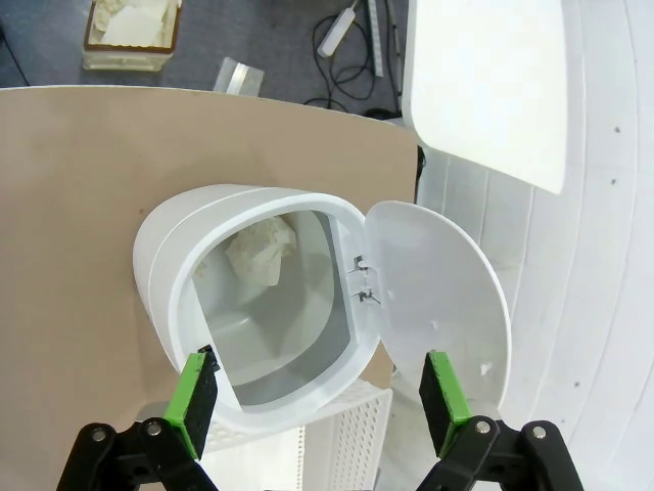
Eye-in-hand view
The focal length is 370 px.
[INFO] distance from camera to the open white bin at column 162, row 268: 16.9 cm.
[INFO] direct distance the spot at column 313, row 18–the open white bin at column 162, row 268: 139.2 cm.
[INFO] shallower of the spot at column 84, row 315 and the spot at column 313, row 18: The spot at column 84, row 315.
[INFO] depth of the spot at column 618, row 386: 94.5 cm.
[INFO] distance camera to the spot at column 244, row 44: 110.0 cm.
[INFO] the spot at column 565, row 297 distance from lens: 113.3 cm.
